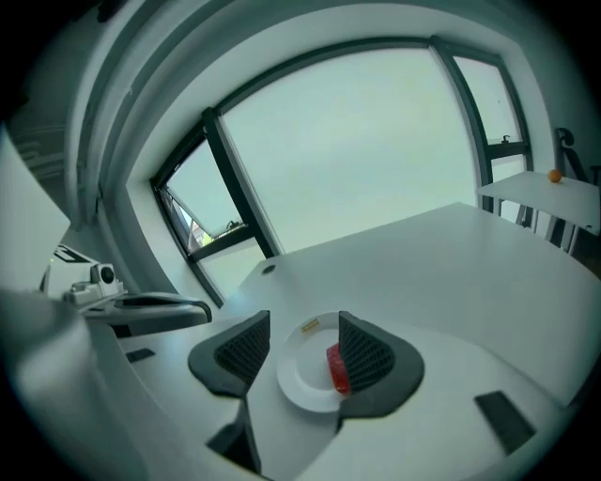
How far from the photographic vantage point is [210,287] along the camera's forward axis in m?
1.228

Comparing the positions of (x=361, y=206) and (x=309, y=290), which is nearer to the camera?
(x=309, y=290)

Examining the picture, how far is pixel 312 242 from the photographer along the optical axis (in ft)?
3.146

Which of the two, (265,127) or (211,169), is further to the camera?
(211,169)

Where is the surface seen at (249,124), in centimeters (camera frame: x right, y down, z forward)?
(-32.8, -71.2, 70.7)

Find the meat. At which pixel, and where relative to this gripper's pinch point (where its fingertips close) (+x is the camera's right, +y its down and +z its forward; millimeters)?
(337, 367), offset (51, 108, 33)

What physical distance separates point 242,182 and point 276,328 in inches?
32.14

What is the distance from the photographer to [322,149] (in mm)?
722

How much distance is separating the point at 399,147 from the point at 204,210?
1473 millimetres

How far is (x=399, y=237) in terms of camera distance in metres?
0.383

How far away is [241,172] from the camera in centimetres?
79.5

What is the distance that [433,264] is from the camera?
9.19 inches

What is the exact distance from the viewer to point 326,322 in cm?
22.7

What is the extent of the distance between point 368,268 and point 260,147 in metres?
0.875

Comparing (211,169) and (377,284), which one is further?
(211,169)

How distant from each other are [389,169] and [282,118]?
0.689 metres

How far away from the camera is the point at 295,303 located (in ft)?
1.017

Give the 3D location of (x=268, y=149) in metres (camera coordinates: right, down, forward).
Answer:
(-0.206, -0.541, 0.762)

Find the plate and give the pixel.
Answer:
(299,375)
